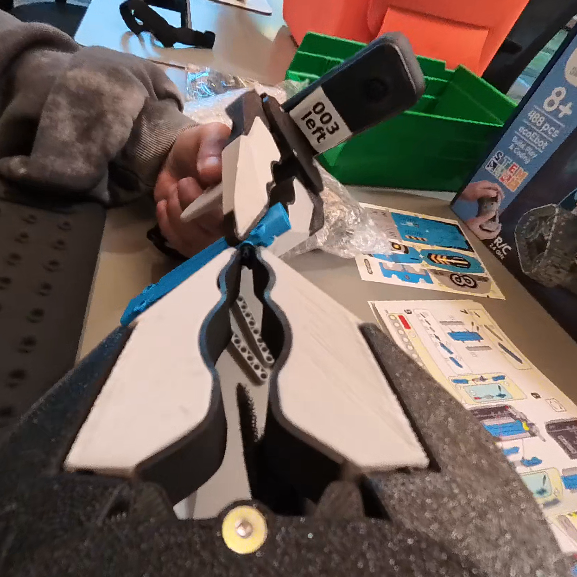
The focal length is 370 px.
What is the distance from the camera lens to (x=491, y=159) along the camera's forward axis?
465 millimetres

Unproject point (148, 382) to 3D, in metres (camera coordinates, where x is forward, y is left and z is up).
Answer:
(0.076, 0.030, -0.020)

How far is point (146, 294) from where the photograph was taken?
155 mm

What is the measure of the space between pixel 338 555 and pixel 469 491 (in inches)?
1.02

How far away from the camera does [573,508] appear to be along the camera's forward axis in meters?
0.28

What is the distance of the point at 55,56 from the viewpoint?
11.20 inches

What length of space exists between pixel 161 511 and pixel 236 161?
151mm

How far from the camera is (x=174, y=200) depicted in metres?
0.25

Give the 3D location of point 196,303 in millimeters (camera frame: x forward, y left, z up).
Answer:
(100, 26, -4)

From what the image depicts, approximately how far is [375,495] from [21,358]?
215 mm

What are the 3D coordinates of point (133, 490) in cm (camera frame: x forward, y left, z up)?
(5.7, 2.5, -3.2)

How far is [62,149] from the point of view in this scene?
266mm

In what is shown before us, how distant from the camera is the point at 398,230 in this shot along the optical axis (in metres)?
0.45

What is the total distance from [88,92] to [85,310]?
16.5cm

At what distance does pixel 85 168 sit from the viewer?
0.28 m

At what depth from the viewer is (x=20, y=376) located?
191 millimetres
